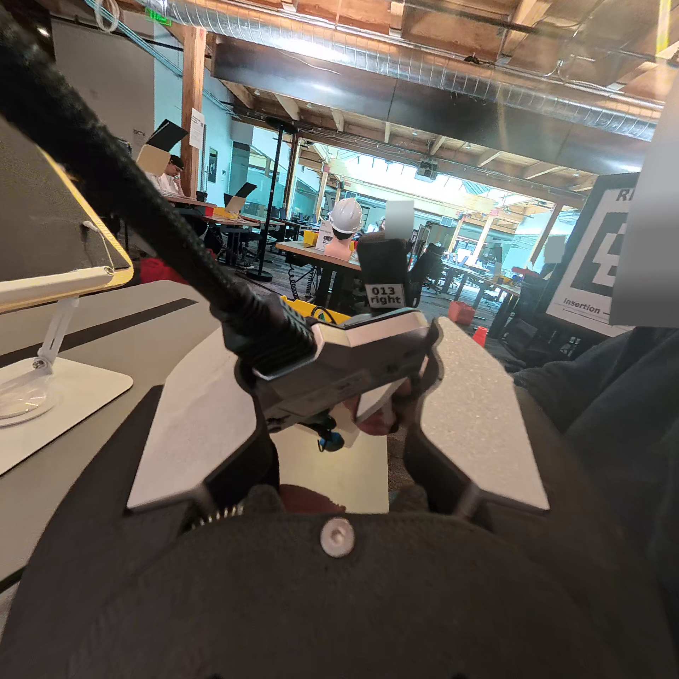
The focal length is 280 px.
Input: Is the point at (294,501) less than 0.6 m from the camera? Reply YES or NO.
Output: YES
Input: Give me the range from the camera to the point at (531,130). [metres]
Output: Approximately 3.523 m
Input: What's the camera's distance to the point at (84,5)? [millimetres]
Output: Approximately 4503 mm
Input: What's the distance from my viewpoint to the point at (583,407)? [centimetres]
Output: Approximately 37.5 cm
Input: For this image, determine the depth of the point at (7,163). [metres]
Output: Approximately 0.348 m
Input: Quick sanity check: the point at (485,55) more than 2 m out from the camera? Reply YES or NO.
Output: YES
